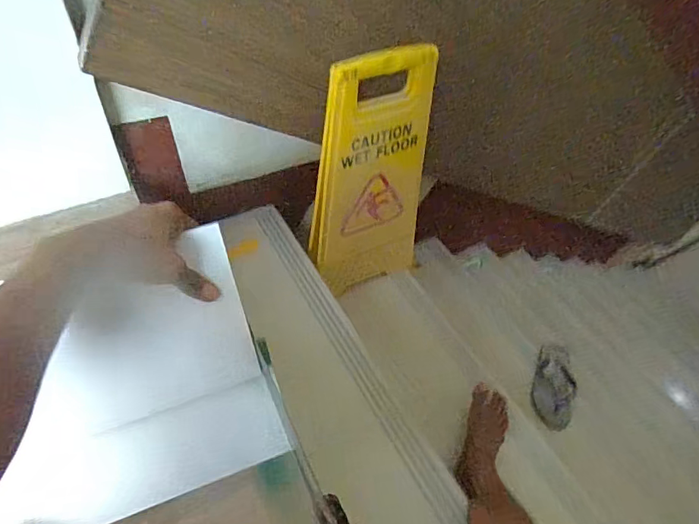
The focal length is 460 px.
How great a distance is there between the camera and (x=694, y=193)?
0.868 m

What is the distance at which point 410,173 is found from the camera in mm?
1024

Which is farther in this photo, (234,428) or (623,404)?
(623,404)

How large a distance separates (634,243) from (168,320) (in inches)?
40.71

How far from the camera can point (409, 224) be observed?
1141 mm

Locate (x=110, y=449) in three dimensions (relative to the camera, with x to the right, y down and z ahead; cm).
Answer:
(-23.5, 18.4, 45.6)

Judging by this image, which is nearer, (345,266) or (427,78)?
(427,78)

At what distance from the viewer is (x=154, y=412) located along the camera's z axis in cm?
46.1

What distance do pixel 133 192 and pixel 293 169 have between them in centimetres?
35.4

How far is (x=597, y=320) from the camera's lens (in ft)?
4.034

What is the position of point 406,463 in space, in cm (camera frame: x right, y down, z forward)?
(9.4, 33.4, 76.8)

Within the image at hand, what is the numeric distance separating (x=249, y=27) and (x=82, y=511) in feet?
2.456

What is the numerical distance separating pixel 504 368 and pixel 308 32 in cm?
102.5

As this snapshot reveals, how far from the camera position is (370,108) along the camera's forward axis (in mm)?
846

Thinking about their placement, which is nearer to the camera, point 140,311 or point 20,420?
point 20,420

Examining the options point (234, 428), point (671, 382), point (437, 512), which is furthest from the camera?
point (671, 382)

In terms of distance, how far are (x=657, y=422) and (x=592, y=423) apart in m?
0.141

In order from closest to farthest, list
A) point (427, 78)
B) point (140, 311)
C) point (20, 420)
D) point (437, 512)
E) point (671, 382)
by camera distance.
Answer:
point (20, 420)
point (140, 311)
point (437, 512)
point (427, 78)
point (671, 382)

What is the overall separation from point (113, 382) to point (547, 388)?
1.134 meters

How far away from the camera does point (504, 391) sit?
1.316 meters

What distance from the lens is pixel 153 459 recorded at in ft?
1.555

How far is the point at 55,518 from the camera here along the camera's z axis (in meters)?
0.445

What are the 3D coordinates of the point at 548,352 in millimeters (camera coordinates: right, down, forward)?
(552, 249, 1284)
